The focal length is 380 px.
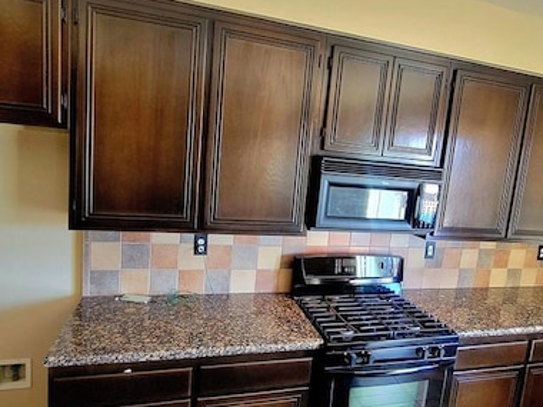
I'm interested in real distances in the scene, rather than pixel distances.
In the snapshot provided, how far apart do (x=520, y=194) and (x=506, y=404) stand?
4.17 ft

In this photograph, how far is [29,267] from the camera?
6.84 feet

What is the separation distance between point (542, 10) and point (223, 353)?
2.48 m

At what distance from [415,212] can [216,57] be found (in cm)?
133

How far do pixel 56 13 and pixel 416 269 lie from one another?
243 cm

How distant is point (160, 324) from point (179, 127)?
3.02 ft

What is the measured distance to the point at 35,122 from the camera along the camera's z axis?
65.5 inches

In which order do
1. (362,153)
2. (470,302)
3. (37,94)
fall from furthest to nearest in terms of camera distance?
(470,302) > (362,153) > (37,94)

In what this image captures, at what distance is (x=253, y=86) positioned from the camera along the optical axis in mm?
1836

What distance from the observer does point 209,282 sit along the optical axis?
223cm

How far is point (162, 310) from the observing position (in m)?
1.99

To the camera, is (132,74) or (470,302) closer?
(132,74)

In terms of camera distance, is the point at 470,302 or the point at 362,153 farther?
the point at 470,302

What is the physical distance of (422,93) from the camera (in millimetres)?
2062

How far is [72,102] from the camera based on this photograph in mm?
1676

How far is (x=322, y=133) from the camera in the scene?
196 centimetres

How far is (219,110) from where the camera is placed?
182 centimetres

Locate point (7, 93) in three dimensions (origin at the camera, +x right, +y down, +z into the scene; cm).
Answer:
(-106, -45, 163)

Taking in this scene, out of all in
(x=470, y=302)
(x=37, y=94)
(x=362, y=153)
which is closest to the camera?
(x=37, y=94)

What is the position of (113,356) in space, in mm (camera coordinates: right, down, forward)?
(-613, 600, 1563)

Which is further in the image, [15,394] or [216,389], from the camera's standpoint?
[15,394]

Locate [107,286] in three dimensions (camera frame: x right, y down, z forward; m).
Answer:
(-0.87, 0.44, 2.13)

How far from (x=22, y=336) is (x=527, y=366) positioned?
2.83 metres
